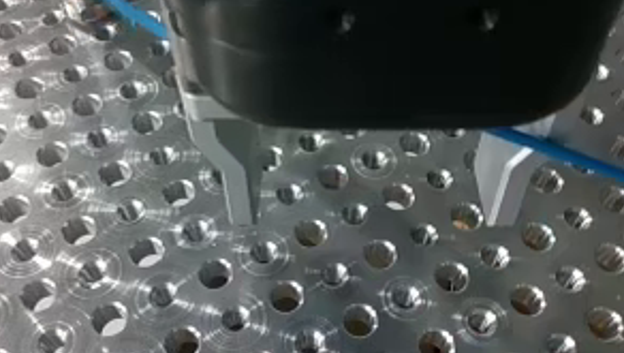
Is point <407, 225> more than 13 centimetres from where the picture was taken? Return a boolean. True
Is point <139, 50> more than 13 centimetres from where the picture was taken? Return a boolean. True
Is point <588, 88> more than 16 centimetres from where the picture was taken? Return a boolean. True
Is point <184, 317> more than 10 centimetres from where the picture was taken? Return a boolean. True
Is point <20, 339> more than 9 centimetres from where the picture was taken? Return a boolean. True
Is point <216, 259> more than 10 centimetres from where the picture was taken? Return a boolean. True
